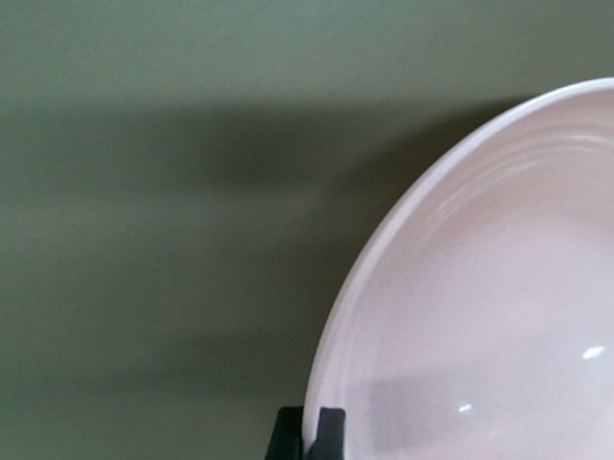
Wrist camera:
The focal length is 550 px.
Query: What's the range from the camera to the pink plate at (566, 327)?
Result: 199 millimeters or so.
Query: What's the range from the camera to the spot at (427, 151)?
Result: 187 millimeters or so.
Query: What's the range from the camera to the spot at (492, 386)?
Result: 201 millimeters or so.
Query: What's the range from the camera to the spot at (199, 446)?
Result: 221 millimeters or so.
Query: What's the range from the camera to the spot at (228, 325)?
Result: 205 millimeters or so.
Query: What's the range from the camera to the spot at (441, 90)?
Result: 181 millimeters or so.
